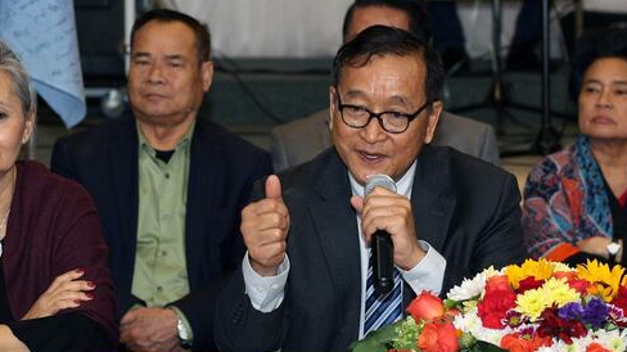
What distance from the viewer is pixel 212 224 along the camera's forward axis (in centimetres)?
730

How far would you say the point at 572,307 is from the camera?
3.81m

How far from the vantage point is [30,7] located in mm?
8015

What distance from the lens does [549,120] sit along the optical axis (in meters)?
12.3

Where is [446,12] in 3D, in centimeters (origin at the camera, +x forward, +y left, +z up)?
(1493, -76, 93)

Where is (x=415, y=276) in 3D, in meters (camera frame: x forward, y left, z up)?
(4.98, -0.19, -0.19)

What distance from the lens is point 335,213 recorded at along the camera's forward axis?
5268 millimetres

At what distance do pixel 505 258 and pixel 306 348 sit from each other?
49 centimetres

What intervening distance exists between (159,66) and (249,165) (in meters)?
0.51

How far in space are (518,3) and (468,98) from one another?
1.06 m

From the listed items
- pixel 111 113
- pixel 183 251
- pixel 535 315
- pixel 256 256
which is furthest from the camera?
pixel 111 113

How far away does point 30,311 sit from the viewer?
5.13 metres

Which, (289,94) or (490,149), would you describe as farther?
(289,94)

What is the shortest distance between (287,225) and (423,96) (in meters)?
0.75

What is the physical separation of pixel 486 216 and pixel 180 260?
2157 mm

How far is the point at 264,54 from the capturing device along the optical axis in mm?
15638

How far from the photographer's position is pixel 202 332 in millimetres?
6788

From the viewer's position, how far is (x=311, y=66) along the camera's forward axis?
15.3 m

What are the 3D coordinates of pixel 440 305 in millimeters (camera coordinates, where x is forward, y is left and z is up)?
(4047, -196, -200)

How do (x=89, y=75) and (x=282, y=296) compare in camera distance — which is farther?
(x=89, y=75)

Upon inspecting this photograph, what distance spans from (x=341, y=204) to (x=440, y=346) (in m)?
1.51

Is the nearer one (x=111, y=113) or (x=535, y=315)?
(x=535, y=315)

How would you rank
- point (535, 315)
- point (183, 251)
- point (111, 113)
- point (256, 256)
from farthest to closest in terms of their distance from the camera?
point (111, 113), point (183, 251), point (256, 256), point (535, 315)
